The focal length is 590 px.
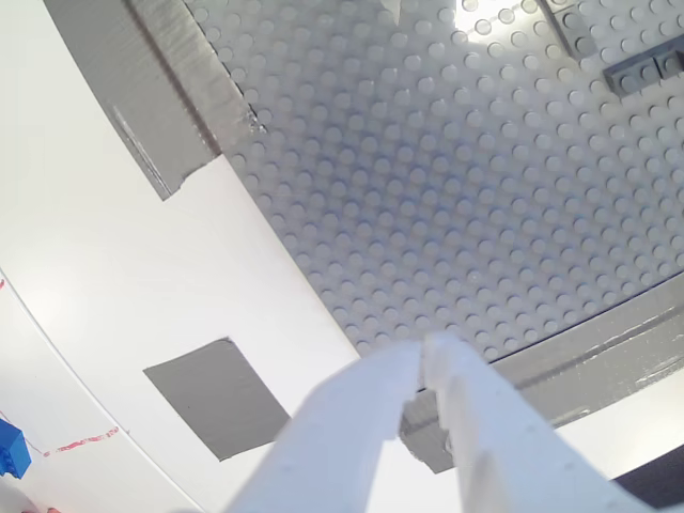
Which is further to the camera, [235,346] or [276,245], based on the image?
[235,346]

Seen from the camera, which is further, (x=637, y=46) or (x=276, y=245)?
(x=276, y=245)

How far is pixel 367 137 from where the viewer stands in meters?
0.180

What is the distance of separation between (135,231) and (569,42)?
0.165 m

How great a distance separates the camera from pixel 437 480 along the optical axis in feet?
0.806

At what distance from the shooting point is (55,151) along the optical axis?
0.632 ft

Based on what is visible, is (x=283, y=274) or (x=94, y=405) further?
(x=94, y=405)

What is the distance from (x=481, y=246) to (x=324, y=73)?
0.076m

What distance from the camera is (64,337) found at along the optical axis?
231 mm

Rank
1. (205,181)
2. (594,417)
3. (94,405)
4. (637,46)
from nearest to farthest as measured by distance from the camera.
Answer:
(637,46) → (205,181) → (594,417) → (94,405)

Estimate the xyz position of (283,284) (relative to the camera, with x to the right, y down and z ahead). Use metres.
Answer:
(-0.033, 0.018, 0.209)

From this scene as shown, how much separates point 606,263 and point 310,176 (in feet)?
0.348

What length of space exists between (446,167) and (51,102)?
0.149 metres

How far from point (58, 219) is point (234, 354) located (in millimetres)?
93

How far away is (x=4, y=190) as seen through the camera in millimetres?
202

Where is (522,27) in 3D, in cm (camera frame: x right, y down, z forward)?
(4.4, -6.2, 16.1)

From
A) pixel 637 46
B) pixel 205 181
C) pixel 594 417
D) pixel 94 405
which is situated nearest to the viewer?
pixel 637 46

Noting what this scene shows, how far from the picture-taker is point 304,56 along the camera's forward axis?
0.559 ft

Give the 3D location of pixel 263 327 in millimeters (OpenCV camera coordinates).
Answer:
(-42, 35, 218)

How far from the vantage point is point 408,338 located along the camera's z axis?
0.696 feet

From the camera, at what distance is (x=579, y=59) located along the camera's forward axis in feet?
0.511

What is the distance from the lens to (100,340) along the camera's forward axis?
22.9 centimetres

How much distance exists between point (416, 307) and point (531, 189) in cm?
5.8
